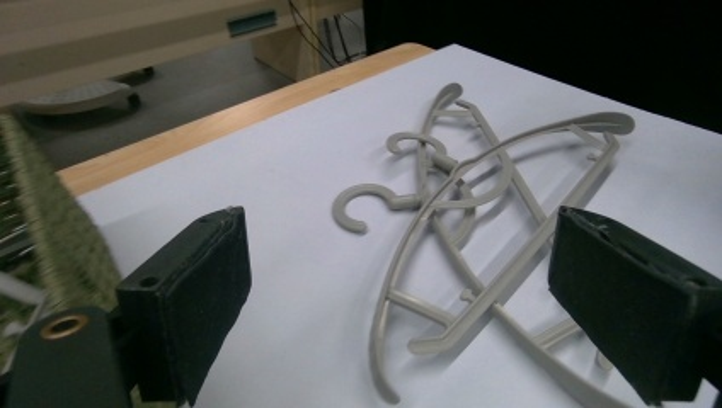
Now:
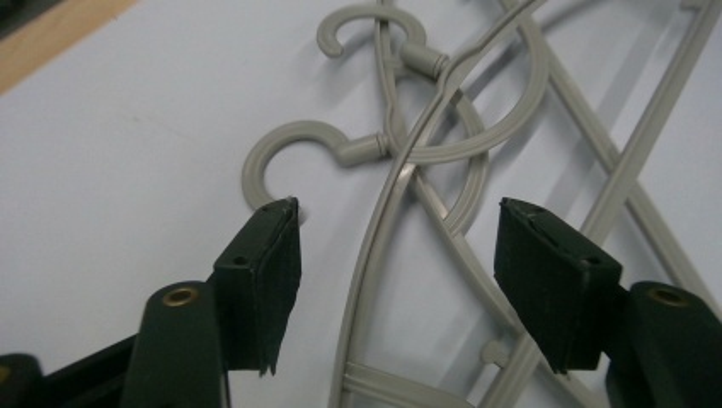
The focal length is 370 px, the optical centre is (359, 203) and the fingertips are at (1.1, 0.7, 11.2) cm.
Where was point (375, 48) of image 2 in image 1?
[416, 155]
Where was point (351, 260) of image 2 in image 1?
[390, 255]
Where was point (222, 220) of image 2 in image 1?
[318, 227]
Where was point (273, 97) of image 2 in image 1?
[354, 171]
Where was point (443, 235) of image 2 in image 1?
[447, 247]
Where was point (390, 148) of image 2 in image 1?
[420, 203]
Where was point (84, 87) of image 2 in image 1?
[242, 151]
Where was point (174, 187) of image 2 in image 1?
[292, 207]
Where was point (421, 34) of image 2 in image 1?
[444, 150]
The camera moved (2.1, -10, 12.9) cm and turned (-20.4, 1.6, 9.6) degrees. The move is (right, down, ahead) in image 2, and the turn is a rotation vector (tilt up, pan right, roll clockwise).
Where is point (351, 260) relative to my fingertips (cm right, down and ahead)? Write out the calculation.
Same point in image 1: (390, 255)
Lens distortion: small
Corrected for the turn = (390, 255) rotated by (20.4, -1.6, -9.6) degrees = (377, 117)
Parallax in y = 117 - 260 = -143 px
Pixels from centre = 117 - 203 = -86 px
Depth = (focal length * move down - pixels from centre * move ahead) / parallax = (370 * (-10) - (-86) * 12.9) / (-143) = (-3700 - (-1109.4)) / (-143) = -2590.6 / (-143) = 18.1 cm
Right of the camera = (x - centre x) * depth / focal length = (351 - 359) * 18.1 / 370 = -0.4 cm
Down from the camera = (y - centre y) * depth / focal length = (260 - 203) * 18.1 / 370 = 2.8 cm
From the fingertips = (right, down, depth) - fingertips = (-0.4, 2.8, 18.1) - (1.1, 0.7, 11.2) = (-1.5, 2.1, 6.9) cm
Would the fingertips close on that exact spot? no
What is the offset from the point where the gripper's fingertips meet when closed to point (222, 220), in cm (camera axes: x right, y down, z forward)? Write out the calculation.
Same point in image 1: (318, 227)
Lens distortion: small
Corrected for the turn = (318, 227) rotated by (20.4, -1.6, -9.6) degrees = (299, 100)
Parallax in y = 100 - 220 = -120 px
Pixels from centre = 100 - 203 = -103 px
Depth = (focal length * move down - pixels from centre * move ahead) / parallax = (370 * (-10) - (-103) * 12.9) / (-120) = (-3700 - (-1328.7)) / (-120) = -2371.3 / (-120) = 19.8 cm
Right of the camera = (x - centre x) * depth / focal length = (222 - 359) * 19.8 / 370 = -7.3 cm
Down from the camera = (y - centre y) * depth / focal length = (220 - 203) * 19.8 / 370 = 0.9 cm
From the fingertips = (right, down, depth) - fingertips = (-7.3, 0.9, 19.8) - (1.1, 0.7, 11.2) = (-8.4, 0.2, 8.6) cm
Would the fingertips close on that exact spot? no
